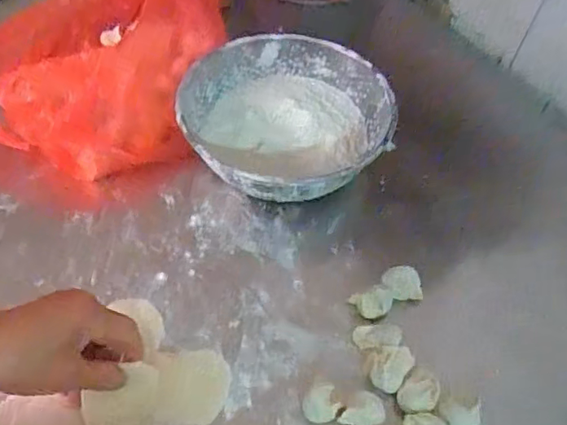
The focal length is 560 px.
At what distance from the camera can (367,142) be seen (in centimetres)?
61.3

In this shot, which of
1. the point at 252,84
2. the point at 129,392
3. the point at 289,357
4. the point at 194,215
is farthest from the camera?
the point at 252,84

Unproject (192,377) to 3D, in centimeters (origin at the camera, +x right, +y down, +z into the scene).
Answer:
(-8.0, 14.5, 49.3)

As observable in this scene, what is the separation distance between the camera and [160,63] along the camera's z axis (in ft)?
2.10

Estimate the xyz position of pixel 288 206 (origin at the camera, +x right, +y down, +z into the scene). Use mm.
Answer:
(6, -7, 599)

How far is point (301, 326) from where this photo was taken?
0.53 m

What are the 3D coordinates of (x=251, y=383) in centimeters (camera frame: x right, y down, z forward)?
(-2.8, 15.2, 49.6)

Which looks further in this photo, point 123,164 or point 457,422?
point 123,164

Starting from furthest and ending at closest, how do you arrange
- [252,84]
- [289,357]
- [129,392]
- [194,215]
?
[252,84], [194,215], [289,357], [129,392]

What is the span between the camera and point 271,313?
0.53 m

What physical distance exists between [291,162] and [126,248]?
198 millimetres

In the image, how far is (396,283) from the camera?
530 mm

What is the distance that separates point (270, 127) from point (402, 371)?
30.4cm

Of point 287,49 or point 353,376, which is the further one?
point 287,49

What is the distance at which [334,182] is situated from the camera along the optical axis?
54.4 cm

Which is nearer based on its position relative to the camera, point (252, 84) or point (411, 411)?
point (411, 411)

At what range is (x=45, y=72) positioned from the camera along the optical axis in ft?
1.78

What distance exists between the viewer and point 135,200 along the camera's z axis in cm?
59.1

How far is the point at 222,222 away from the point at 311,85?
205 millimetres

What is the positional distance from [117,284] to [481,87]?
66.5 centimetres

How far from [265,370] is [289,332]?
0.04 m

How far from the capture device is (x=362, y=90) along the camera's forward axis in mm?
641

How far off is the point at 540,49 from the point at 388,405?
573 mm
